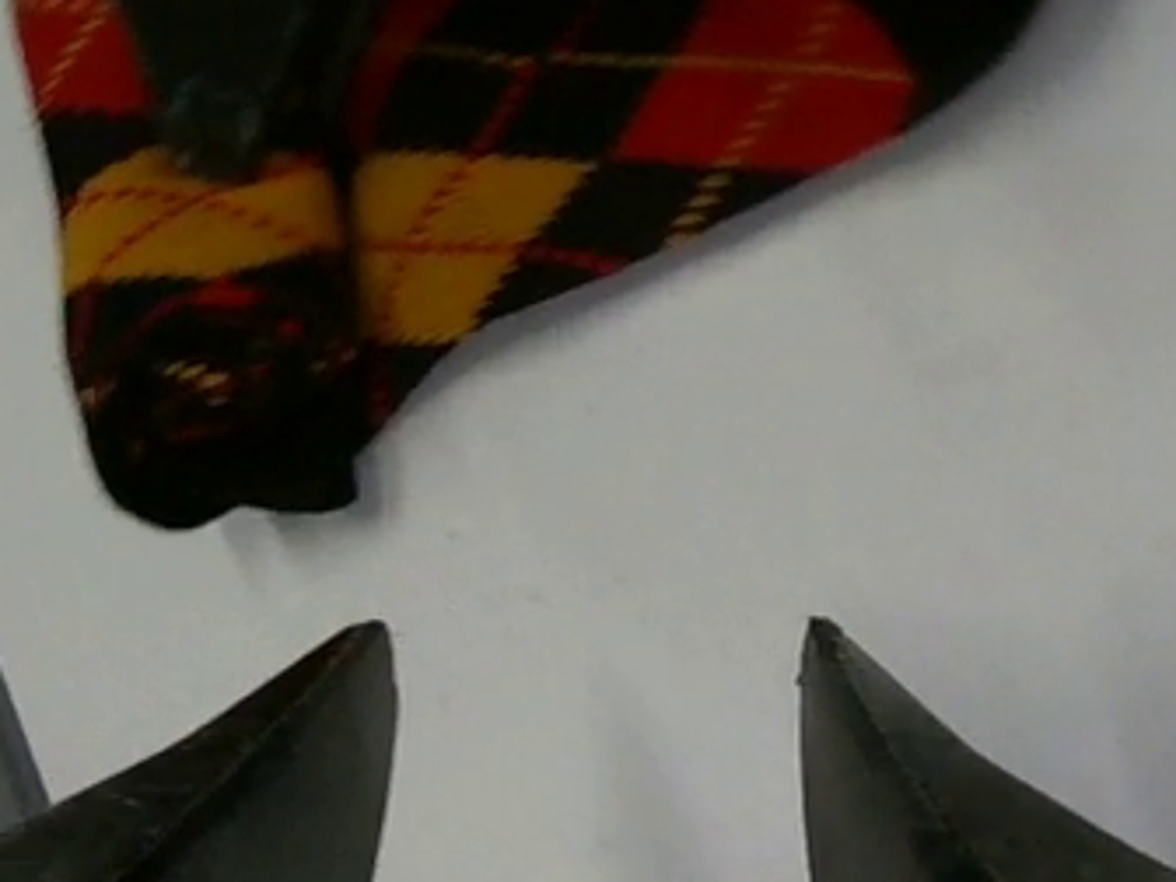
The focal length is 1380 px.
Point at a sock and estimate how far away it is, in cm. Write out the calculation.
Position in the image: (624, 47)
Endpoints: (63, 234), (946, 100)
Span in pixels = √((946 - 63)² + (234 - 100)²) = 893 px
Actual span ≈ 14.1 cm
Depth = focal length × actual span / span in pixels = 1380 × 14.1 / 893 = 21.8 cm
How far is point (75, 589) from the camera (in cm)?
27.9
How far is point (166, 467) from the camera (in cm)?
22.9
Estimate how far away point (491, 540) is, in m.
0.248
